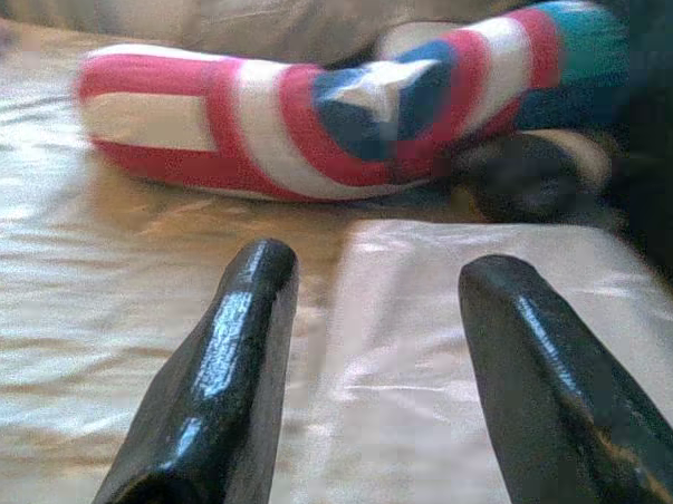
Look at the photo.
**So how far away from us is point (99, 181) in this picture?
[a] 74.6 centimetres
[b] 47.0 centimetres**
a

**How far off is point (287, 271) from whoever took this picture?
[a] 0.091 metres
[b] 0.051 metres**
a

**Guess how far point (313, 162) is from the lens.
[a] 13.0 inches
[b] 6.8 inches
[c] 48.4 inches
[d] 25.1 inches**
d

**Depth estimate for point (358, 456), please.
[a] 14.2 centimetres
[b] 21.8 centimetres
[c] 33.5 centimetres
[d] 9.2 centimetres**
c

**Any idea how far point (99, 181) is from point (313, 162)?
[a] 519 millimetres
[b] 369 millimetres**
b

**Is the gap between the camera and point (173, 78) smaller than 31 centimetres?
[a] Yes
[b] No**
b

